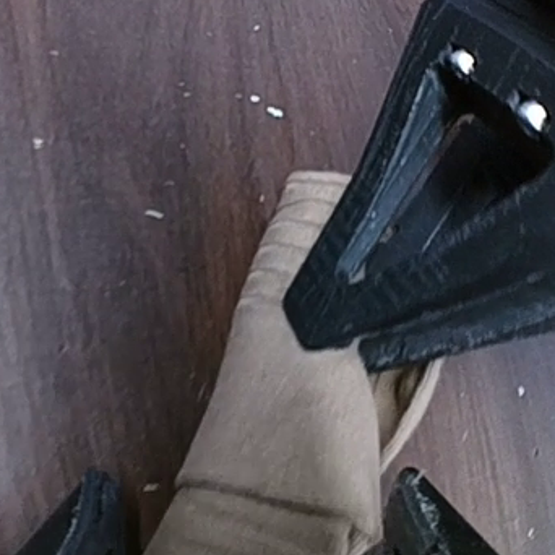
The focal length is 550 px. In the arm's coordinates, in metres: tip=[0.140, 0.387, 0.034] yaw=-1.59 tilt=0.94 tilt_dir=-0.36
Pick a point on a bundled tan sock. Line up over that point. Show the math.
Bundled tan sock: at (275, 508)
Going straight down, the gripper lands at: (253, 498)
Offset right in the image ≈ 0.004 m
Offset up in the image ≈ -0.002 m
Image right, in the arm's axes = (cos(yaw), sin(yaw)) = (cos(-1.59), sin(-1.59)) = (-0.019, -1.000)
Image up, in the arm's axes = (-sin(yaw), cos(yaw)) = (1.000, -0.019)
Move = offset right × image right + offset up × image up = 0.004 × (-0.019, -1.000) + (-0.002) × (1.000, -0.019) = (-0.002, -0.004) m
Target = tip + move = (0.140, 0.387) + (-0.002, -0.004) = (0.138, 0.383) m
Length of the move = √((-0.002)² + (-0.004)²) = 0.004 m
Lined up before moving (within 0.02 m)? 0.004 < 0.02, so yes
